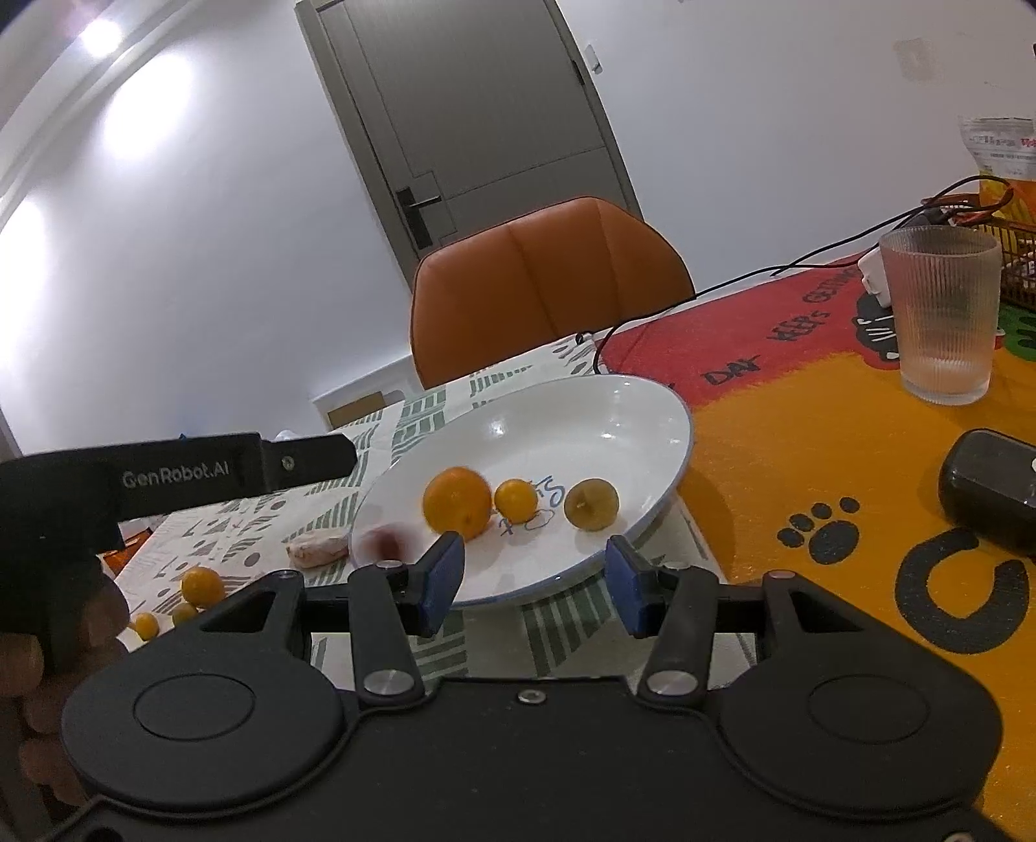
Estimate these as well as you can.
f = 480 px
Prompt: Depth estimate for the orange at (x=516, y=498), please. In inches, please. Answer in JSON.
Response: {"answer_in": 10.5}

Prompt: will need to grip the orange at (x=516, y=498), how wide is it
In inches, please. Answer in JSON.
Response: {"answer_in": 1.0}

Prompt: need distance the small yellow fruit at (x=146, y=624) to the white plate at (x=623, y=431)
In inches, please. Answer in JSON.
Response: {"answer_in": 17.2}

